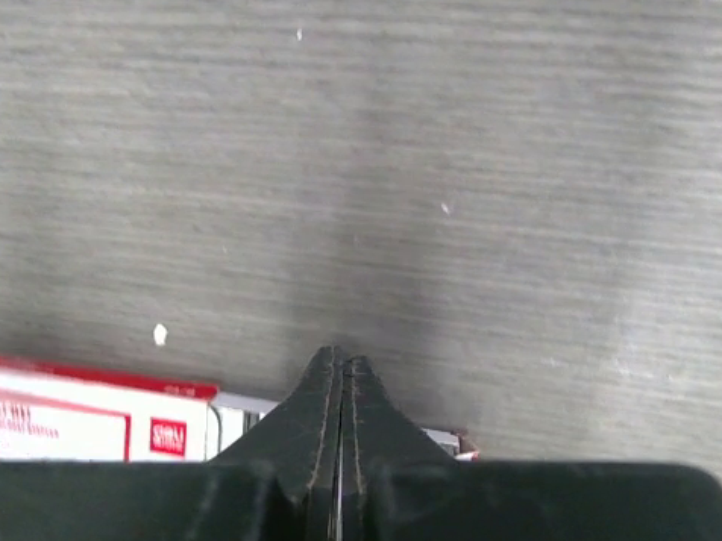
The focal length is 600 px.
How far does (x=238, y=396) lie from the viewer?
0.156 metres

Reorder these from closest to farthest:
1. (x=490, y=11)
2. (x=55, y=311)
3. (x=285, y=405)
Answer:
(x=285, y=405) < (x=490, y=11) < (x=55, y=311)

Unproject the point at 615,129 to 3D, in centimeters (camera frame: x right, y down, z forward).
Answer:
(5.7, -3.1, 13.4)

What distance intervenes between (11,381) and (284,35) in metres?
0.114

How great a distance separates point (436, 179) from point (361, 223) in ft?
0.067

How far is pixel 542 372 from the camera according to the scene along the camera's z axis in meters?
0.144

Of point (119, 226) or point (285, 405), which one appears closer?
point (285, 405)

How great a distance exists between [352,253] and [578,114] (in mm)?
61

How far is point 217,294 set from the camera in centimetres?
15.3

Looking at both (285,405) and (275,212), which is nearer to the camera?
(285,405)

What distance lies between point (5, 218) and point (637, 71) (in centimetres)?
16.2

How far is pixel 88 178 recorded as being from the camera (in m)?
0.154

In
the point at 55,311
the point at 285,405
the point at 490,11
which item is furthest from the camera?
the point at 55,311

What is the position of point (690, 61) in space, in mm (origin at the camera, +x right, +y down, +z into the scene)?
(71, -45, 130)

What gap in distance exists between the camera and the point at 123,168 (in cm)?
15.2

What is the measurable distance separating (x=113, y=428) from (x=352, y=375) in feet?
0.234

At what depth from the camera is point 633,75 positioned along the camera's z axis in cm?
13.2

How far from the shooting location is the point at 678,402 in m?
0.141

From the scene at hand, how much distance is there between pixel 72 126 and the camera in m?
0.152

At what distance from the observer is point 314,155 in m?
0.145

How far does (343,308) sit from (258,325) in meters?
0.023

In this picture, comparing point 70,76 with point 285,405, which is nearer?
point 285,405

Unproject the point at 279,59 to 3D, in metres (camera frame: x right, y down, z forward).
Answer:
(-0.019, -0.050, 0.143)
